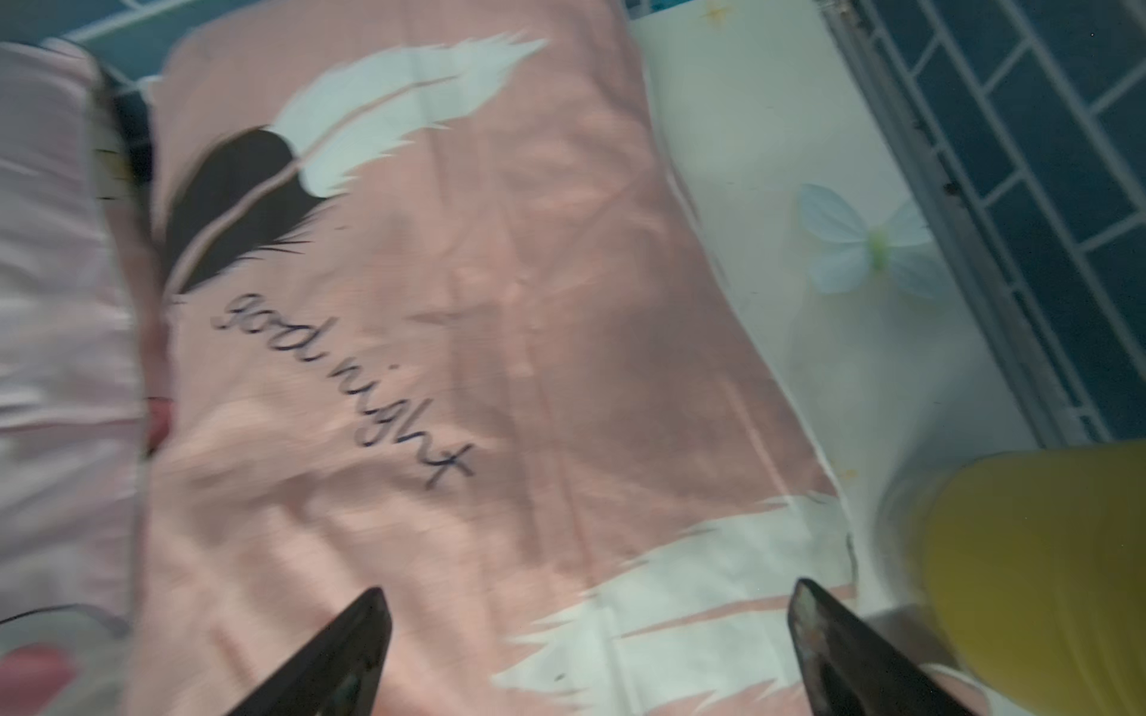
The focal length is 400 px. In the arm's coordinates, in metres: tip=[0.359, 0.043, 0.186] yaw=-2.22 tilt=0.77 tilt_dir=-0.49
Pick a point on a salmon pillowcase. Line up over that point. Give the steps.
Salmon pillowcase: at (487, 419)
Where the gripper would land: (603, 551)
Offset right in the picture ≈ -0.055 m
Offset up in the picture ≈ 0.054 m
Picture right, in the arm's axes = (cos(yaw), sin(yaw)) = (cos(-2.22), sin(-2.22)) = (-0.605, -0.797)
Picture up, in the arm's axes = (-sin(yaw), cos(yaw)) = (0.797, -0.605)
Move = offset right × picture right + offset up × picture up = -0.055 × (-0.605, -0.797) + 0.054 × (0.797, -0.605) = (0.076, 0.011) m
New position = tip + move = (0.359, 0.043) + (0.076, 0.011) = (0.435, 0.054) m
Distance to move = √(0.076² + 0.011²) = 0.077 m
Lined up before the move (within 0.02 m)? 0.077 ≥ 0.02, so no
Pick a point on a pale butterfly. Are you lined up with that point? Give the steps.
Pale butterfly: at (865, 249)
Where the gripper would land: (603, 551)
Offset right in the picture ≈ 0.185 m
Offset up in the picture ≈ 0.186 m
Picture right, in the arm's axes = (cos(yaw), sin(yaw)) = (cos(-2.22), sin(-2.22)) = (-0.605, -0.797)
Picture up, in the arm's axes = (-sin(yaw), cos(yaw)) = (0.797, -0.605)
Move = offset right × picture right + offset up × picture up = 0.185 × (-0.605, -0.797) + 0.186 × (0.797, -0.605) = (0.036, -0.260) m
New position = tip + move = (0.359, 0.043) + (0.036, -0.260) = (0.395, -0.217) m
Distance to move = √(0.036² + (-0.260)²) = 0.262 m
Lined up (within 0.02 m)? 0.262 ≥ 0.02, so no
